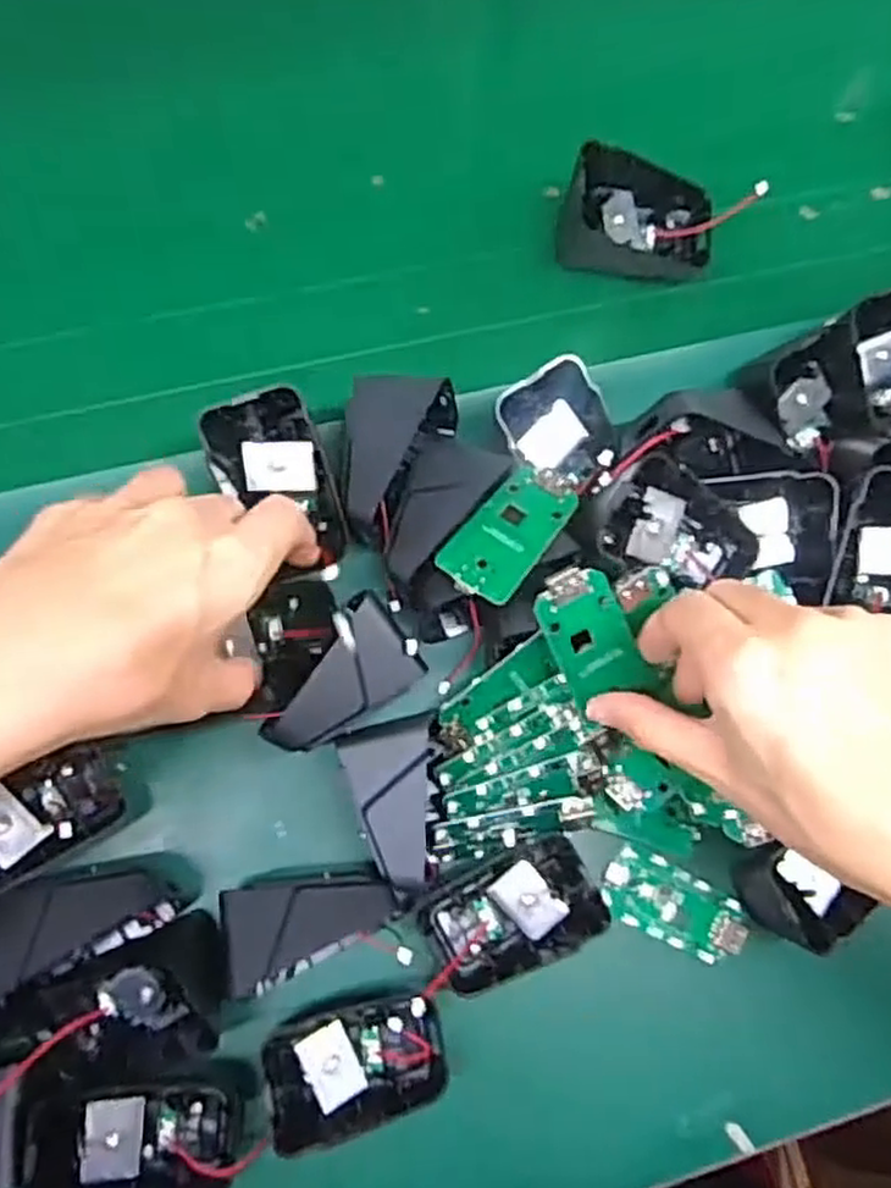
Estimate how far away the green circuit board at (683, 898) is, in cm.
36.9
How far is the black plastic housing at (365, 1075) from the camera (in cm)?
32.7
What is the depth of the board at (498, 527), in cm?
33.8
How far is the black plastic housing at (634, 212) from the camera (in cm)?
38.9
